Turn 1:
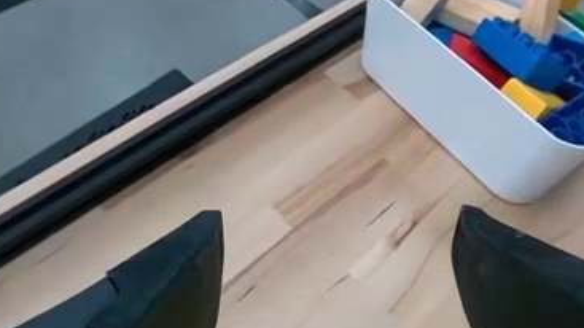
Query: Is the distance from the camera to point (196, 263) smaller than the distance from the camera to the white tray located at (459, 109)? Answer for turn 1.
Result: yes
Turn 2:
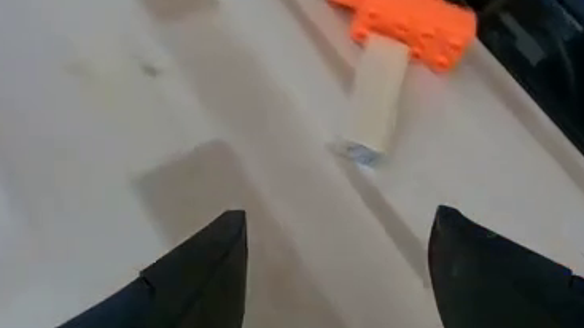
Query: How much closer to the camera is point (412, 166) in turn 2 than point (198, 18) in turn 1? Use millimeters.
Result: 1414mm
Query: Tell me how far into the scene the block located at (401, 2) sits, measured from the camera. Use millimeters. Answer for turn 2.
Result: 282mm
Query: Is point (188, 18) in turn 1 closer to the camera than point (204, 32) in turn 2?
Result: no
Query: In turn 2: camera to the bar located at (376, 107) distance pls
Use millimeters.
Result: 269mm
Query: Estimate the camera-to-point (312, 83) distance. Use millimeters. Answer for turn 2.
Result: 277mm
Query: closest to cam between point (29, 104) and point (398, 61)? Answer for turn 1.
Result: point (398, 61)
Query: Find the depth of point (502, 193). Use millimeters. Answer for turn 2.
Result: 274mm
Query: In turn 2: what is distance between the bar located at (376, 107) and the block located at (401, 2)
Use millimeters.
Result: 64mm
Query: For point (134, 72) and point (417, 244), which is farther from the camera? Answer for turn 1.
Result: point (134, 72)
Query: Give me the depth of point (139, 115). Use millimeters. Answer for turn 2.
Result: 240mm
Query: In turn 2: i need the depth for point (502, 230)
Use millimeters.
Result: 264mm
